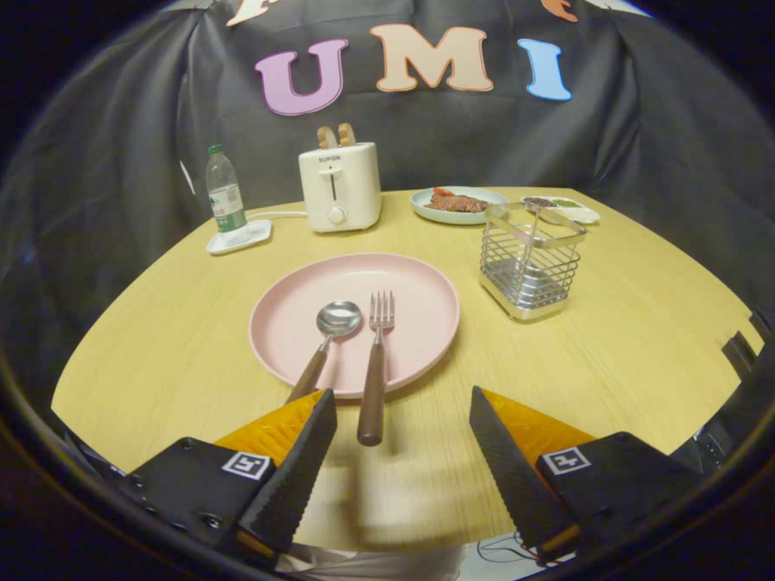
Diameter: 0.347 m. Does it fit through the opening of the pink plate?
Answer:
no
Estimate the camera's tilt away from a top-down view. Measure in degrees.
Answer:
52 deg
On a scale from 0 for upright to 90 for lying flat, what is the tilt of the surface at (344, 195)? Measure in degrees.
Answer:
2 deg
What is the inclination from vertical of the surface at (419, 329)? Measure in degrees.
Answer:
83 deg
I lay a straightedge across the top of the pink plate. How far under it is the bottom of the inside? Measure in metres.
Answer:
0.027 m
